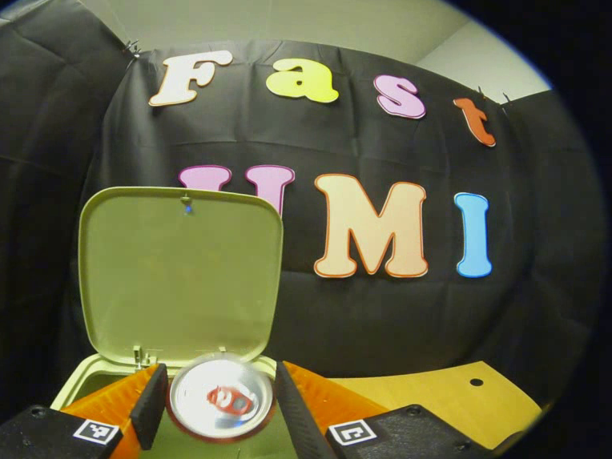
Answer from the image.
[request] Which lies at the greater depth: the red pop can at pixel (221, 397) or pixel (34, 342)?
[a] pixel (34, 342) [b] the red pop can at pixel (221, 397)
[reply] [a] pixel (34, 342)
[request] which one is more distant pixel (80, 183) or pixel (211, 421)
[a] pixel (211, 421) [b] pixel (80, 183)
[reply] [b] pixel (80, 183)
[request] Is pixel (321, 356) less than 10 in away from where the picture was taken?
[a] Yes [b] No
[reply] [b] No
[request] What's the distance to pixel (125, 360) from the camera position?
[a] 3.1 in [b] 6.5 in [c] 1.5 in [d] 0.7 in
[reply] [b] 6.5 in
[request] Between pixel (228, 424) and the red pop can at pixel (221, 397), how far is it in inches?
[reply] 0.7 in
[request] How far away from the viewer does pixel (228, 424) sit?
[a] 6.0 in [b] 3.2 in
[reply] [b] 3.2 in
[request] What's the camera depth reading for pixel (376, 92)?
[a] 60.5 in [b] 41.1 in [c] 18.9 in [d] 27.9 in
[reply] [d] 27.9 in
